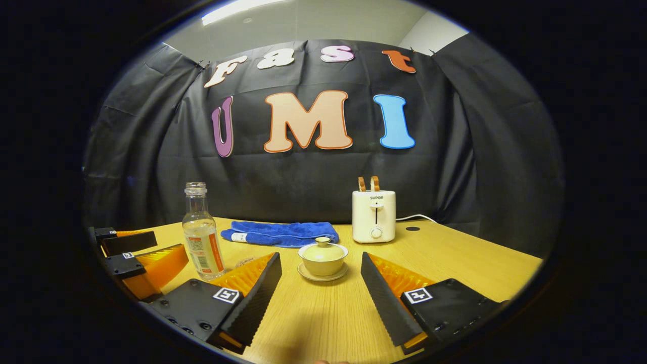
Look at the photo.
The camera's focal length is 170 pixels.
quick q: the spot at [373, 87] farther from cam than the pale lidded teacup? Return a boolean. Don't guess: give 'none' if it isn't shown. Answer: True
